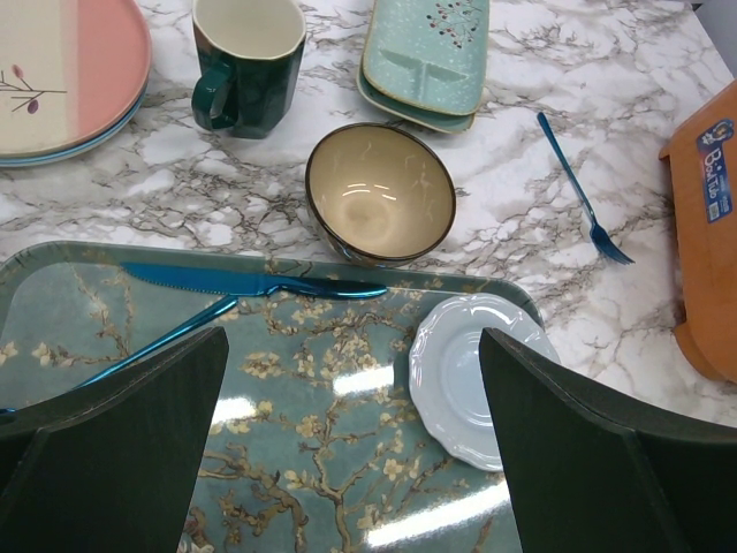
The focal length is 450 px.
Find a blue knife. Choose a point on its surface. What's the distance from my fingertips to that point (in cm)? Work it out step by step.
Where the fingertips would meet: at (352, 339), depth ≈ 14.9 cm
Blue knife: at (211, 281), depth ≈ 36.5 cm
Ahead = object depth - fingertip depth = 36.5 - 14.9 = 21.6 cm
Right of the fingertips ≈ -12.3 cm
Down from the fingertips ≈ -1.9 cm
Total distance = √(ahead² + right² + down²) = √(21.6² + (-12.3)² + (-1.9)²) = 24.9 cm
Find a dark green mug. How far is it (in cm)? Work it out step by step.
Pixel: (249, 40)
Edge pixels: (201, 68), (299, 69)
Size in the image = √((299 - 201)² + (69 - 68)²) = 98 px
Physical size ≈ 7.5 cm
Distance = focal length · physical size / size in the image = 450 · 7.5 / 98 = 34.4 cm
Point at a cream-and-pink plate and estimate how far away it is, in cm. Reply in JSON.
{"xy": [75, 57], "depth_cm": 39.2}
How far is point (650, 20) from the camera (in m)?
0.705
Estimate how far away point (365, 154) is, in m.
0.404
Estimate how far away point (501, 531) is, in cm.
35.9
